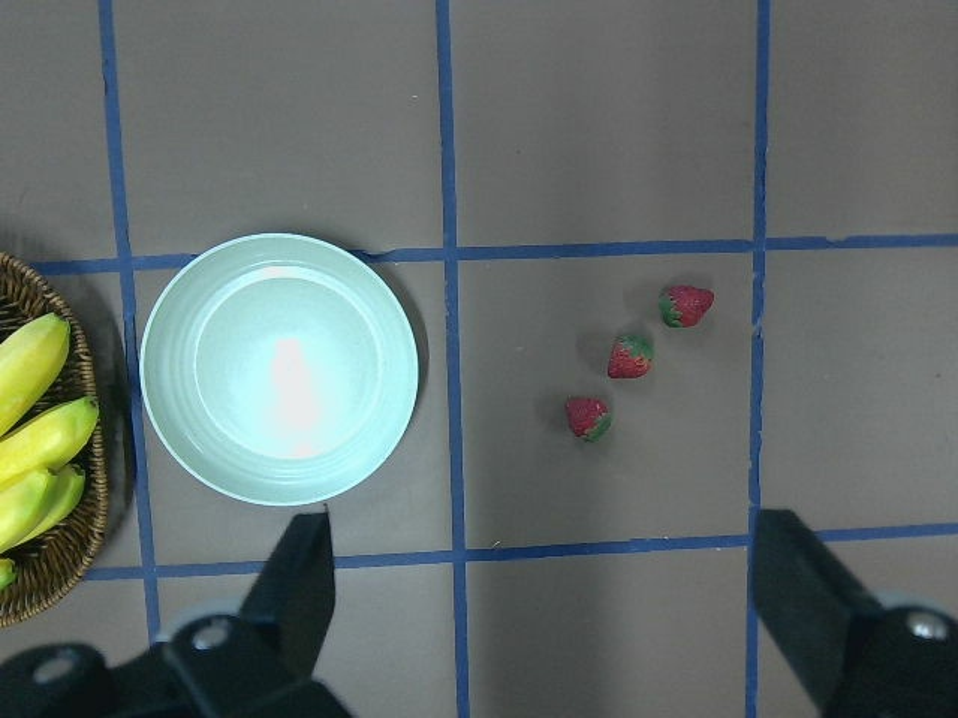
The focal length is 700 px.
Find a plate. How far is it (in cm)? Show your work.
Position in the image: (280, 367)
Opposite edges: (141, 369), (416, 369)
Size in the image = 416 - 141 = 275 px
True size: about 19.3 cm
Distance = focal length * true size / size in the image = 700 * 19.3 / 275 = 49.1 cm
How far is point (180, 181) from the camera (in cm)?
50.7
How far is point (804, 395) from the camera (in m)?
0.555
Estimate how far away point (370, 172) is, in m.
0.515
